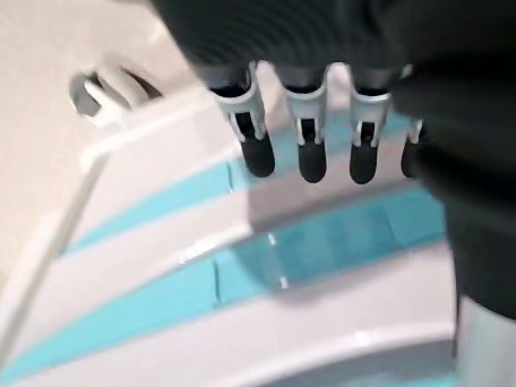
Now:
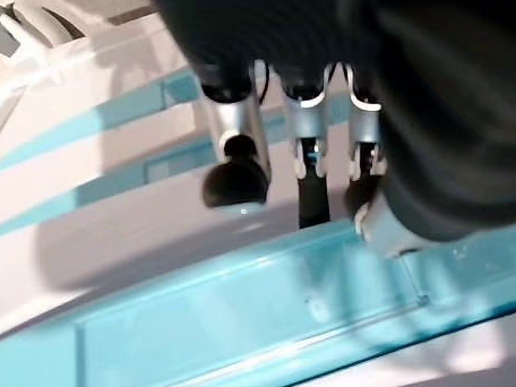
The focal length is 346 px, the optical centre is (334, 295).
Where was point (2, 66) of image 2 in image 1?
[89, 126]
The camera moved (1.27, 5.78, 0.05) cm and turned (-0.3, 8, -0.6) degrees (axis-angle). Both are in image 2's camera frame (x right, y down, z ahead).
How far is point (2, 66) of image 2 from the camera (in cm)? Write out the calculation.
In image 1: (89, 126)
Lens distortion: too large to triangulate
Depth by eye ≈ 56.3 cm
